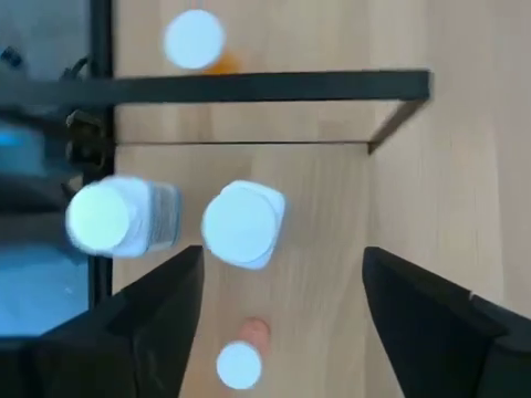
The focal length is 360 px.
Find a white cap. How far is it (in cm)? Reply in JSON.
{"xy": [195, 37], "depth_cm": 26.1}
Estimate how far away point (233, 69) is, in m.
0.317
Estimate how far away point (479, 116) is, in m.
0.290
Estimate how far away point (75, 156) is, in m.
0.295
